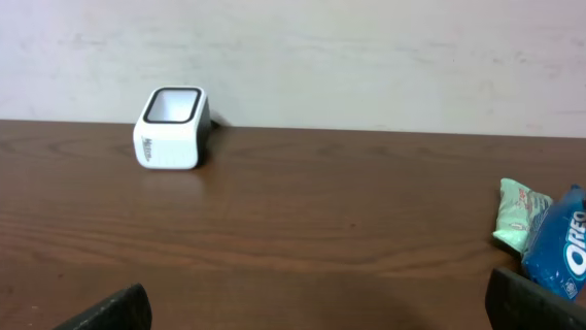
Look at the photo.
How far are the fingers' ends from the blue Oreo pack?
Options: 524 millimetres | 171 millimetres | 299 millimetres
Answer: 299 millimetres
Do I correct left or right to get aligned with the green packet?
Options: right | left
Answer: right
What is the projected distance from the fingertips to the green packet along the approach direction?
Options: 259 millimetres | 139 millimetres
Answer: 259 millimetres
